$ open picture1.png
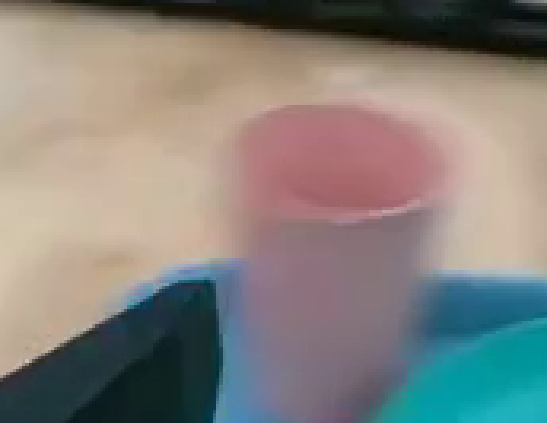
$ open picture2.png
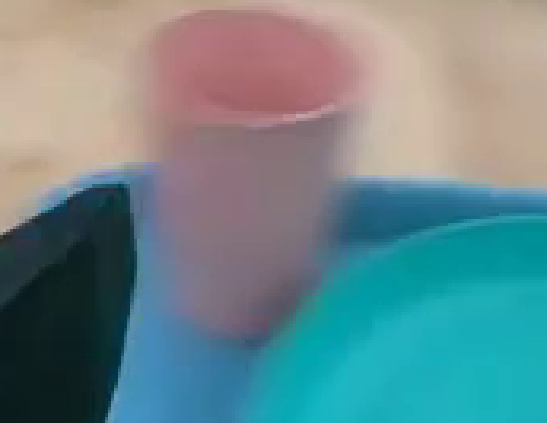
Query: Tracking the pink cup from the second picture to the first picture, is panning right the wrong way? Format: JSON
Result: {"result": "no"}
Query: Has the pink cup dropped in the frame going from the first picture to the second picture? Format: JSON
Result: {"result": "no"}
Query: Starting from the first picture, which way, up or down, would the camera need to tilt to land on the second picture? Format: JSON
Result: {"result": "down"}
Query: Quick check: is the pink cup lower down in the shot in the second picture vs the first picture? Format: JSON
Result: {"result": "no"}
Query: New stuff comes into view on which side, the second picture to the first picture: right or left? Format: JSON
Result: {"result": "left"}
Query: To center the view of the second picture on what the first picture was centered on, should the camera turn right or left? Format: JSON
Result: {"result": "left"}
